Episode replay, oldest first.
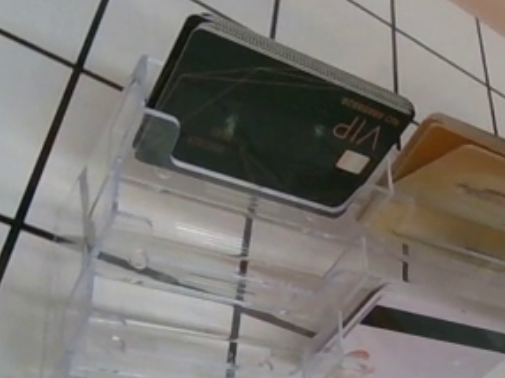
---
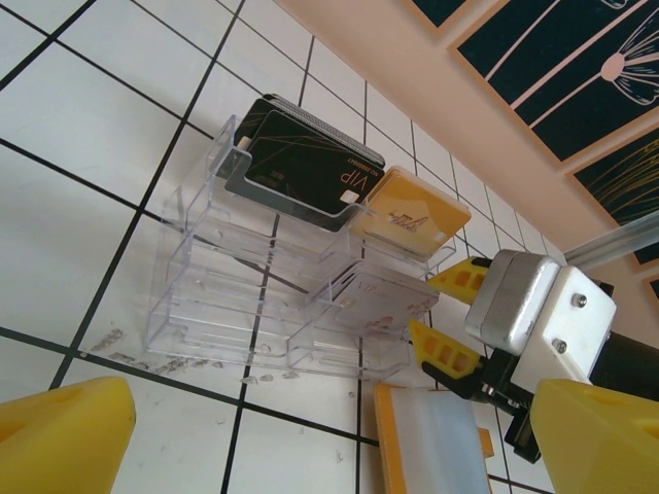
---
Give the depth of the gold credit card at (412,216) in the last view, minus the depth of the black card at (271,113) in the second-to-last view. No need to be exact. 2in
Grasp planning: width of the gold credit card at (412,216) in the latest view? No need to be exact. Approximately 2in
